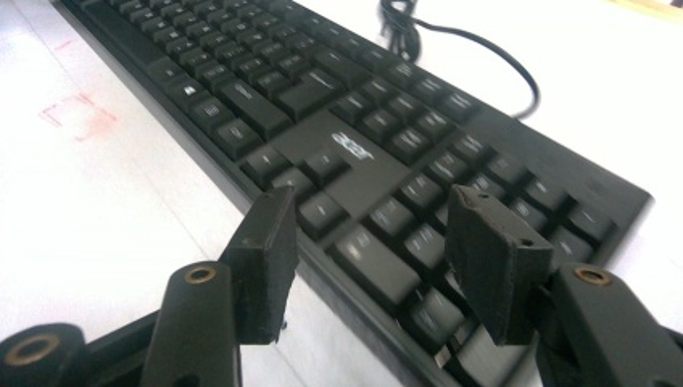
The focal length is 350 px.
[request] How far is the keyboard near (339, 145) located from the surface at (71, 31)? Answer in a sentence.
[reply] They're about 25.3 centimeters apart.
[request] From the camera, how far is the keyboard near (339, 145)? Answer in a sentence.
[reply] Its depth is about 17.2 centimeters.
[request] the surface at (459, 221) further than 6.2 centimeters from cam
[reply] Yep.
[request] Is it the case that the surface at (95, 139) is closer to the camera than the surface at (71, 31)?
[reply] Yep.
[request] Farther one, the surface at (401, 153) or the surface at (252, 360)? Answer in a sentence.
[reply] The surface at (401, 153) is more distant.
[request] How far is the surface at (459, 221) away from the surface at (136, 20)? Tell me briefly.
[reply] Somewhere around 26.5 centimeters.
